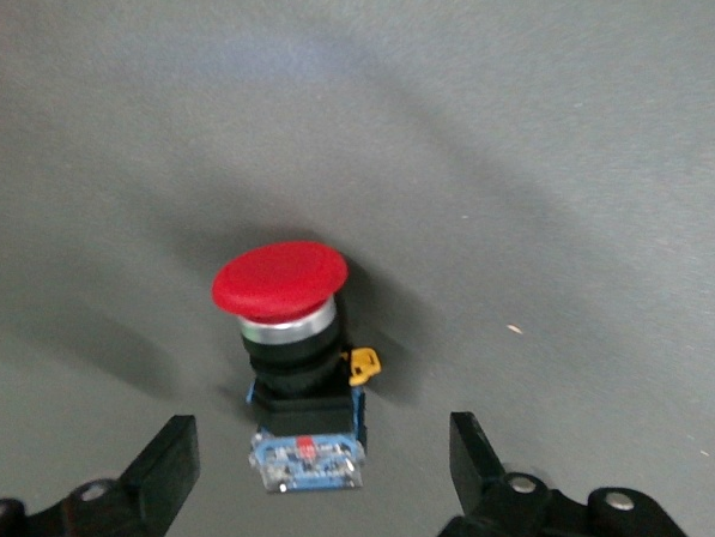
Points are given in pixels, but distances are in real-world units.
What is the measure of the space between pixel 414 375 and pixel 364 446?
0.030 meters

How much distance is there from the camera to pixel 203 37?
0.419 feet

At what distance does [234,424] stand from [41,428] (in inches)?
3.10

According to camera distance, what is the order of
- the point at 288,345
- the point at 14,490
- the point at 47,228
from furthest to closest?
the point at 14,490
the point at 47,228
the point at 288,345

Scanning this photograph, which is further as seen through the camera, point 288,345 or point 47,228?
point 47,228

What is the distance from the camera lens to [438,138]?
5.32 inches

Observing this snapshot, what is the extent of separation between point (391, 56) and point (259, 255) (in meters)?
0.067

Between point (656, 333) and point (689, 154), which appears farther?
point (656, 333)

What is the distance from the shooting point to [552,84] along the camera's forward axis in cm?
12.8

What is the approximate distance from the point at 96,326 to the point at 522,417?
0.517ft

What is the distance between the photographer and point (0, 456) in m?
0.188

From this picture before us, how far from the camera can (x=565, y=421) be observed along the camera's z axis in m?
0.170

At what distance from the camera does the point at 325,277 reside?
0.129m

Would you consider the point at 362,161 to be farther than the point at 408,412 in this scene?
No

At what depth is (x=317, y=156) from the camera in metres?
0.138

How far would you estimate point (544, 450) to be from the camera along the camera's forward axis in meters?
0.175

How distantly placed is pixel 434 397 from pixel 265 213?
8.8 centimetres

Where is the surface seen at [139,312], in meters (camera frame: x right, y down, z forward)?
(-0.076, 0.015, 0.160)

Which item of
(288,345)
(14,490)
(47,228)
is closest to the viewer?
(288,345)

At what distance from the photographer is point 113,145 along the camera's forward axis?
5.49 inches

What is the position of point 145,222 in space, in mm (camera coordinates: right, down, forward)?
(-68, -15, 148)

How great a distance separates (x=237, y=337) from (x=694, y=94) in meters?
0.157

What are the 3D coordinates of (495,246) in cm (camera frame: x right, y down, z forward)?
(4.3, -0.7, 14.6)
